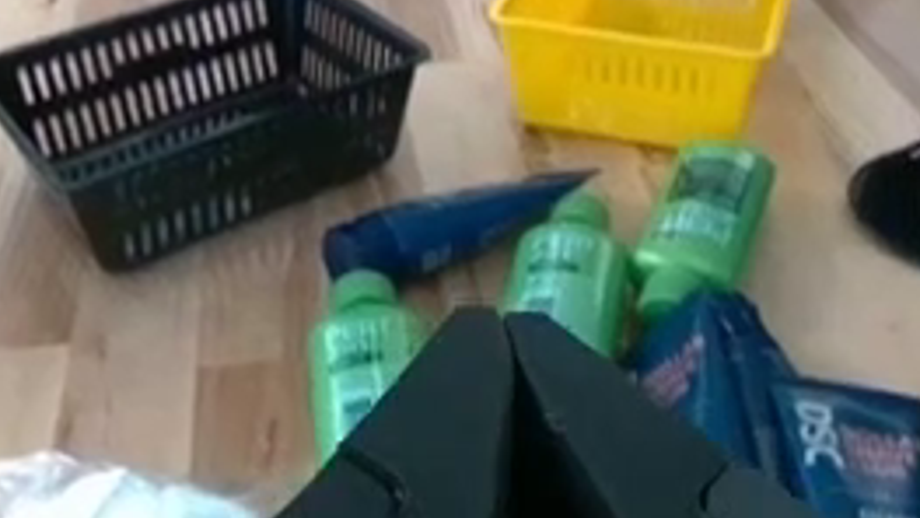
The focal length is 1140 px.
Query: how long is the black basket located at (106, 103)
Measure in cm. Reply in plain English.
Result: Somewhere around 16.1 cm.
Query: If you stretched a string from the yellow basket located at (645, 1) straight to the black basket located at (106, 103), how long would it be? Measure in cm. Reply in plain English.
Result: Roughly 27.0 cm in a straight line.
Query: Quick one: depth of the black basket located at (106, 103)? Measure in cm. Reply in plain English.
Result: About 48.5 cm.
